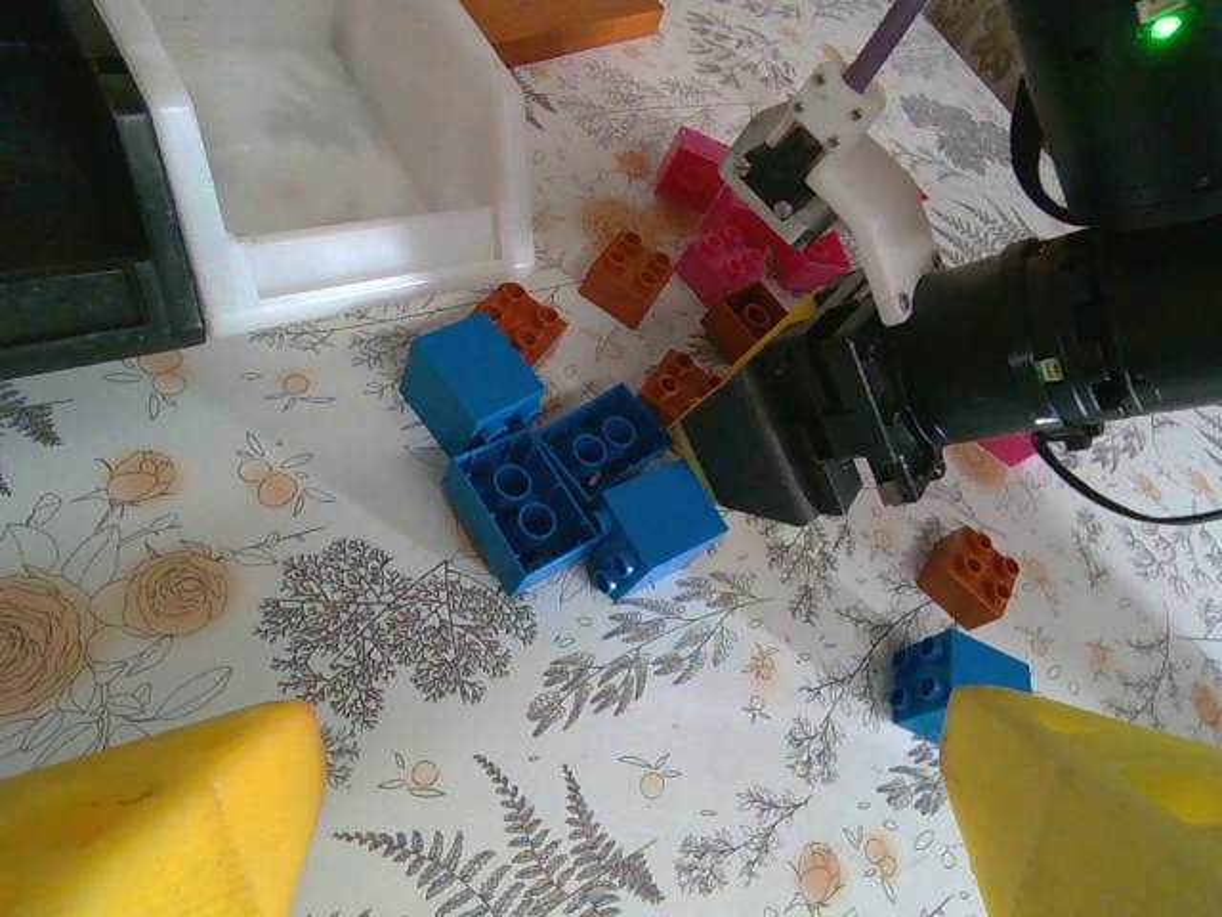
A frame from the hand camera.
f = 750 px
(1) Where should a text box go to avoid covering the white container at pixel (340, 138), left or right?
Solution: right
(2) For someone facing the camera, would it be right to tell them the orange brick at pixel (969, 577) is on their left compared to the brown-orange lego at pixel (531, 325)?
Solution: yes
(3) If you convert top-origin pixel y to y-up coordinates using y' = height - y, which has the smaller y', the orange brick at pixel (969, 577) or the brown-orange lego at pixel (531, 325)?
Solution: the orange brick
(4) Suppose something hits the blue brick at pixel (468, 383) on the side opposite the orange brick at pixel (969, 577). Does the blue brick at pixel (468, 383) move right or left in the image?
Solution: right
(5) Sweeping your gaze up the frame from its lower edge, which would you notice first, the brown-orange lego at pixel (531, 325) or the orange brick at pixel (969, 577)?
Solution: the orange brick
